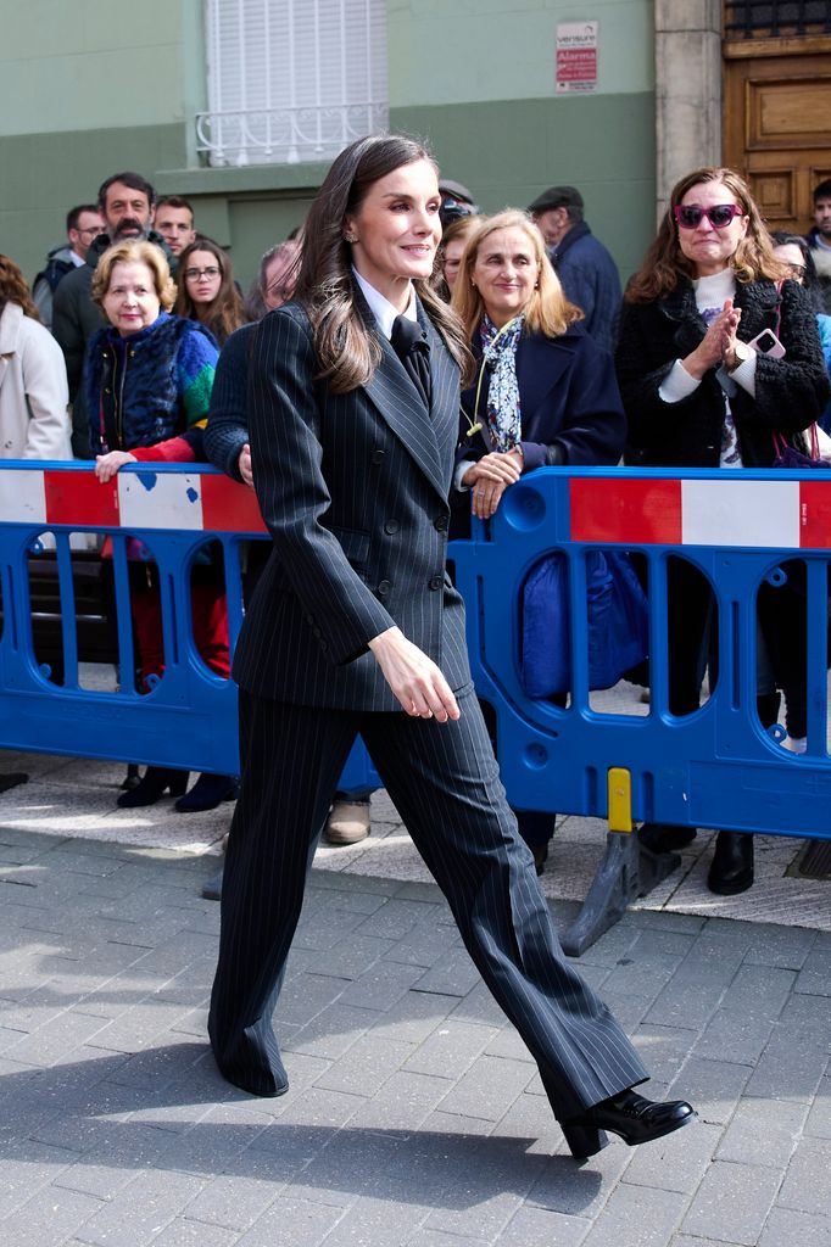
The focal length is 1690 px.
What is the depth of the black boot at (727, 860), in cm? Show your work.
Edge pixels: (730, 832), (730, 896)
Real size across the line of sight ≈ 18.5 cm
Size in pixels = 896 − 832 = 64 px
Distance = focal length × real size ÷ size in pixels = 1690 × 18.5 ÷ 64 = 488.5 cm
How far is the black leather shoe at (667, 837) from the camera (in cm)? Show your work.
Edge pixels: (638, 832), (696, 835)
Real size across the line of sight ≈ 17.8 cm
Size in pixels = √((696 − 638)² + (835 − 832)²) = 58 px
Distance = focal length × real size ÷ size in pixels = 1690 × 17.8 ÷ 58 = 518.7 cm
